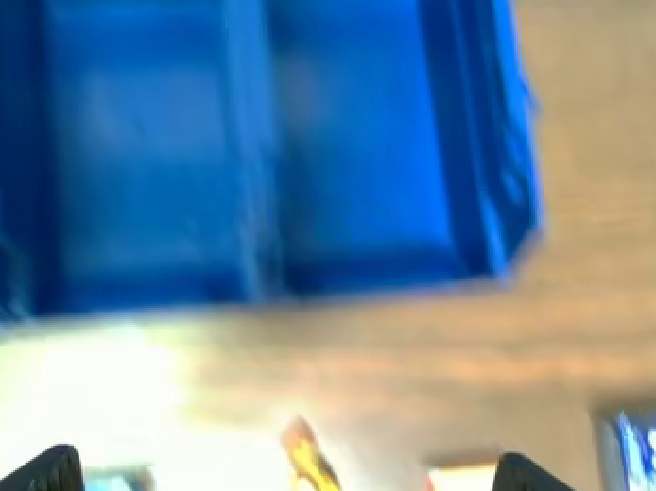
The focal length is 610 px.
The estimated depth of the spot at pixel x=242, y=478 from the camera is 27.5 centimetres.
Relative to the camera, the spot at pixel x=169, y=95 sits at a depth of 29.7 centimetres.
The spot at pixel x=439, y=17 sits 28.8 centimetres from the camera.
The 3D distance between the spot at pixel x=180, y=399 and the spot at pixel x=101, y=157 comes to 12.1 centimetres.
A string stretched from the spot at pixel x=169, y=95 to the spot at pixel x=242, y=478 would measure 18.6 centimetres.
